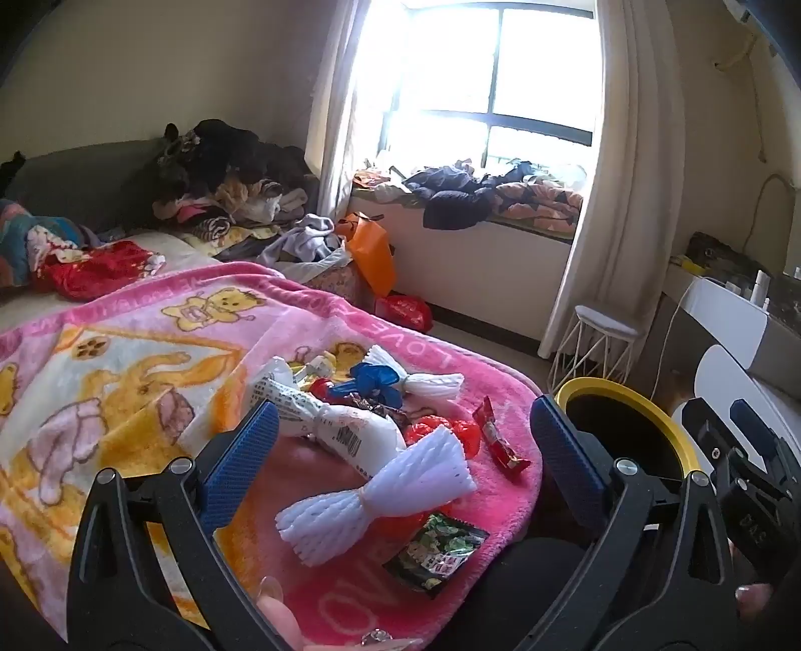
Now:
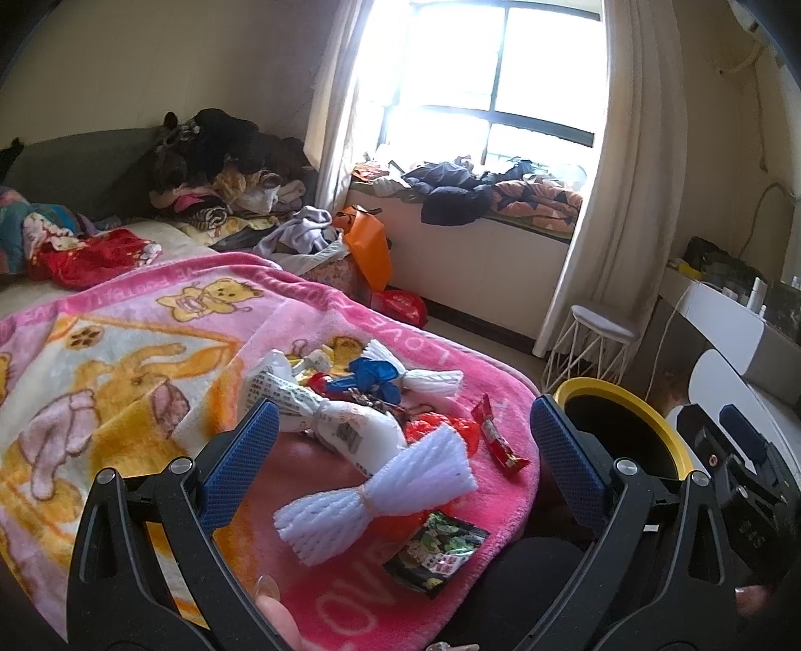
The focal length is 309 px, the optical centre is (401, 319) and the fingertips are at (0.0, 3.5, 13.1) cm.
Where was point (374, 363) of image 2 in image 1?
[375, 368]
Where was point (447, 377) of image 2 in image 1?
[448, 380]
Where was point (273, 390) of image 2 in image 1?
[274, 395]
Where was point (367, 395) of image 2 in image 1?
[368, 400]
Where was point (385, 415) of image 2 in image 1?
[385, 419]
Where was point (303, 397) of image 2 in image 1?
[303, 402]
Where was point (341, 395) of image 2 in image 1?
[342, 400]
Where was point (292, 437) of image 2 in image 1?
[294, 442]
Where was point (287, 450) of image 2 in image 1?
[290, 454]
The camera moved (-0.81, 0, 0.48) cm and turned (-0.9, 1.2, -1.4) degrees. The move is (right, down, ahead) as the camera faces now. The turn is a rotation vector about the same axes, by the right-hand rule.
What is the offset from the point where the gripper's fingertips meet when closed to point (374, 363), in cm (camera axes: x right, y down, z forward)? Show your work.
Same point in image 1: (375, 368)
Lens distortion: small
Corrected for the turn = (375, 368) rotated by (0.9, -1.2, 1.4) degrees = (367, 362)
Shift in x = 367 - 374 = -7 px, too small to triangulate
Depth by eye: about 33.0 cm
Right of the camera = (x - centre x) * depth / focal length = (374 - 401) * 33.0 / 309 = -2.9 cm
Down from the camera = (y - centre y) * depth / focal length = (363 - 319) * 33.0 / 309 = 4.7 cm
Offset = (right, down, depth) - fingertips = (-2.9, 4.7, 33.0) - (0.0, 3.5, 13.1) = (-2.9, 1.2, 19.9) cm
Would closing now pinch that exact spot? no
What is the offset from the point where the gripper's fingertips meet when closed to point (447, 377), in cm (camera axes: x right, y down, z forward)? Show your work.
Same point in image 1: (448, 380)
Lens distortion: small
Corrected for the turn = (448, 380) rotated by (0.9, -1.2, 1.4) degrees = (440, 376)
Shift in x = 440 - 447 = -7 px, too small to triangulate
Depth by eye: about 36.9 cm
Right of the camera: about 5.6 cm
Down from the camera: about 7.1 cm
Offset = (right, down, depth) - fingertips = (5.6, 7.1, 36.9) - (0.0, 3.5, 13.1) = (5.6, 3.6, 23.8) cm
Would closing now pinch that exact spot? no
